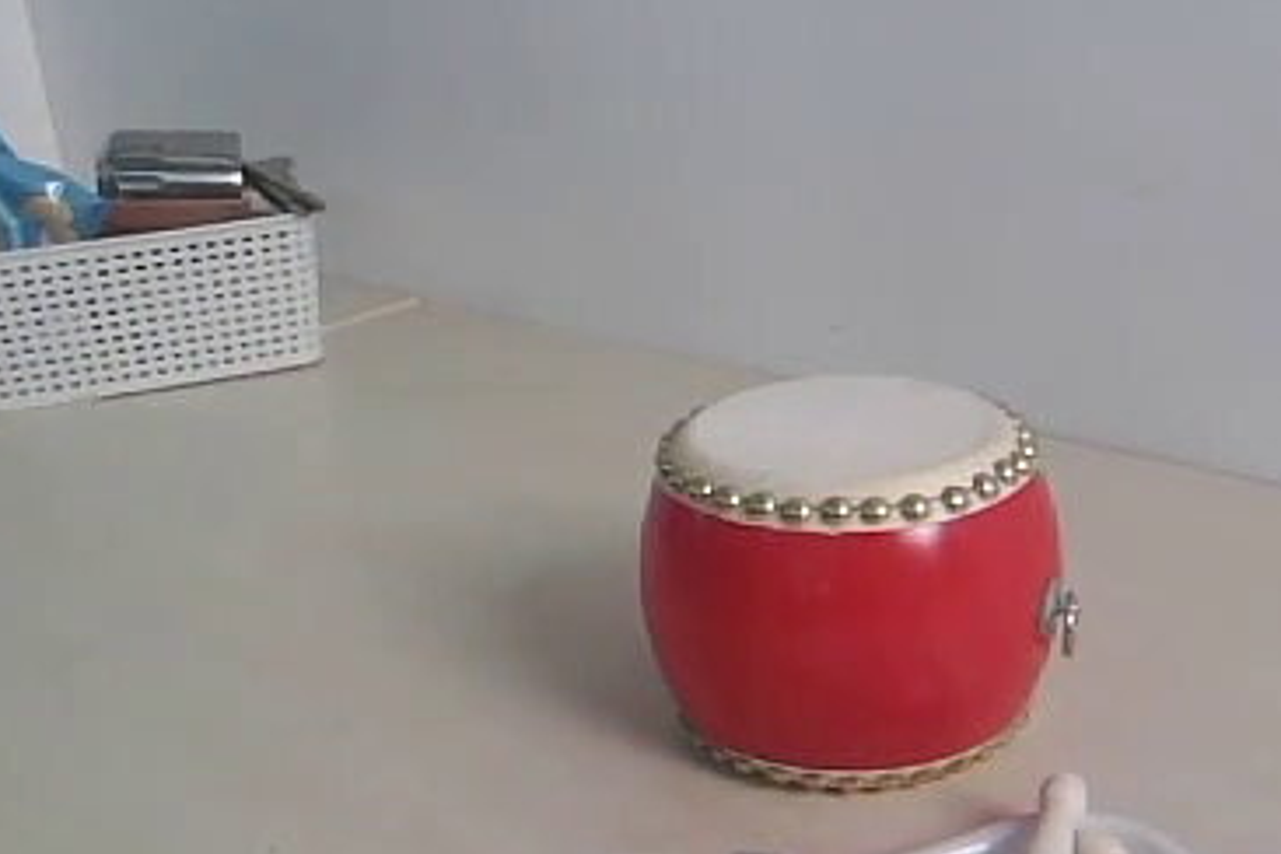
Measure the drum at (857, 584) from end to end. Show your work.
Real span ≈ 13.4 cm
Opposite edges: (642, 584), (1062, 584)
Span in pixels = 1062 - 642 = 420 px
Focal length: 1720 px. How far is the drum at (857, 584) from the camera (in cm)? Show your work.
Depth = focal length * real span / span in pixels = 1720 * 13.4 / 420 = 54.9 cm
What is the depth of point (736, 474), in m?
0.535
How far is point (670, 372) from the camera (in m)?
0.978
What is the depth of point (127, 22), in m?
1.315
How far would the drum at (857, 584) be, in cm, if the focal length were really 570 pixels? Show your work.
Depth = focal length * real span / span in pixels = 570 * 13.4 / 420 = 18.2 cm
